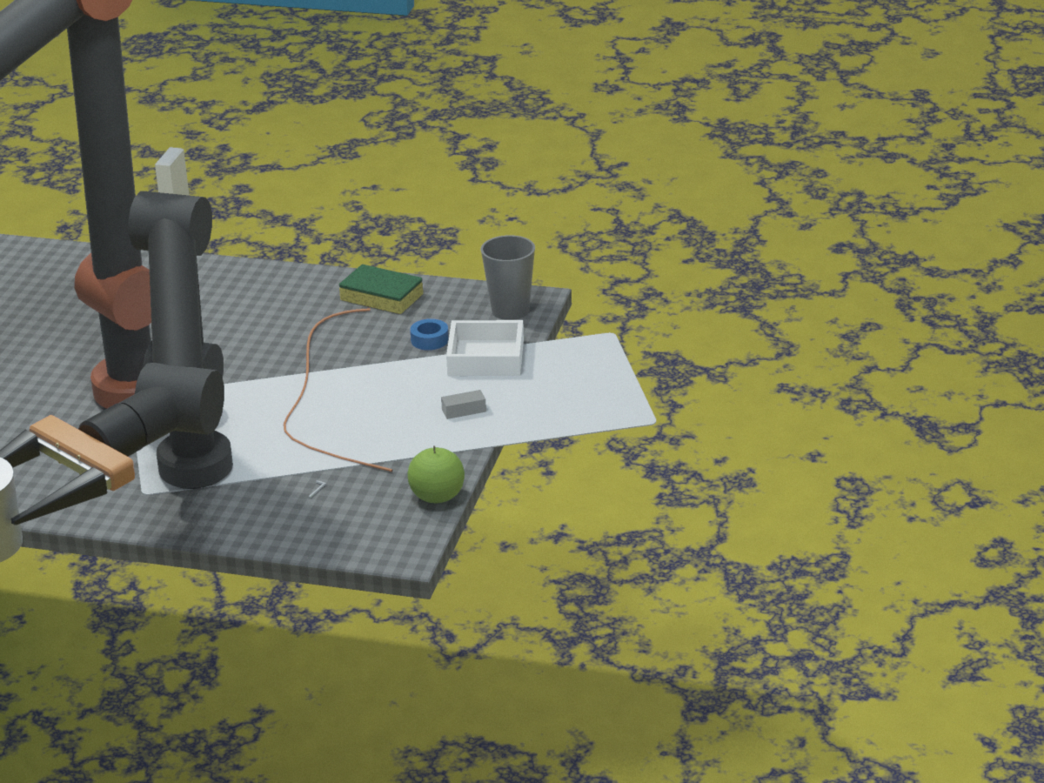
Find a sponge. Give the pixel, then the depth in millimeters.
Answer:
(381, 289), 3294 millimeters

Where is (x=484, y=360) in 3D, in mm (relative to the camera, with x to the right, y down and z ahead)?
(-49, -40, 3126)

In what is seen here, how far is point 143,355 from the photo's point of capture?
10.104 ft

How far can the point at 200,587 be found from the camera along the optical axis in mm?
3857

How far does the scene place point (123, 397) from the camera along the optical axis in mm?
3075

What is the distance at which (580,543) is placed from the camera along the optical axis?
12.881 feet

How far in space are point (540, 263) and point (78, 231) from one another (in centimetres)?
96.6

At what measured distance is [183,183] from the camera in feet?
15.71

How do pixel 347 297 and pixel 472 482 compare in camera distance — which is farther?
pixel 347 297

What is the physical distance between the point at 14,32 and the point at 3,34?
0.01 metres

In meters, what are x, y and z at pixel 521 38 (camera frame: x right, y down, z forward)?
(-0.001, -0.836, 5.690)

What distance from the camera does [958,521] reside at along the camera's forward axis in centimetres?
394.2

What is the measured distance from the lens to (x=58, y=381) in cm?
316.7

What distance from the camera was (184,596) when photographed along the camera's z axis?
12.594 feet

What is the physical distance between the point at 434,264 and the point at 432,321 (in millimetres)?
1531

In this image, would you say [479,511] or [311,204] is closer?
[479,511]

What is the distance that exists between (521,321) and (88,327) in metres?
0.60

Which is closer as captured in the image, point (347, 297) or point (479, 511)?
point (347, 297)
